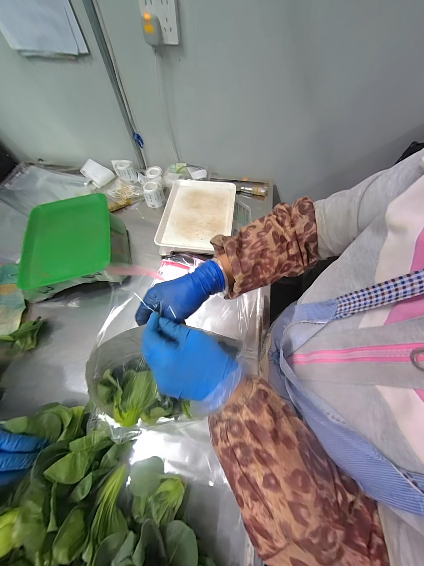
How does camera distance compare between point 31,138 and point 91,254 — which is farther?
point 31,138

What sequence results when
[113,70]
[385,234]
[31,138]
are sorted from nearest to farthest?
[385,234] → [113,70] → [31,138]

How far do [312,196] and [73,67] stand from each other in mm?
882

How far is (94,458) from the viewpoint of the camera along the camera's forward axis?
1.108ft

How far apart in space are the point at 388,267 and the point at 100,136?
0.958m

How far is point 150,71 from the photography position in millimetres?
493

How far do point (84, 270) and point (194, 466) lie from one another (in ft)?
1.607

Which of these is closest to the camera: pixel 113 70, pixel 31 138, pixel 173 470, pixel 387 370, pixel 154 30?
pixel 387 370

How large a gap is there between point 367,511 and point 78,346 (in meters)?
0.587

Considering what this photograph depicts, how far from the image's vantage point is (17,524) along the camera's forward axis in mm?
280

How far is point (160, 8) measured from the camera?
424 millimetres

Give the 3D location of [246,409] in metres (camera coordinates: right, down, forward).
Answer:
(0.034, 0.125, 0.191)

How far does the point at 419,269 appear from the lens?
157 millimetres

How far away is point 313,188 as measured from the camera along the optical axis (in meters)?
0.764

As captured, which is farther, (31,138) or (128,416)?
(31,138)

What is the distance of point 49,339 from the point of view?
0.506m

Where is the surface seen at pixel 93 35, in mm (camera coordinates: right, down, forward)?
(-291, -609, 477)

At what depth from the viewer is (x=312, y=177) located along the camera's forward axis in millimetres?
700

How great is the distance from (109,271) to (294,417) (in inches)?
20.53

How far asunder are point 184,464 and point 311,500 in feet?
1.002

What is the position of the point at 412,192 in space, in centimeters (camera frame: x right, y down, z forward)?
(17.8, -8.1, 17.2)

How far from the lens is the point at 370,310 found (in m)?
0.182

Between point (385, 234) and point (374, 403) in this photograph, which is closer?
point (374, 403)
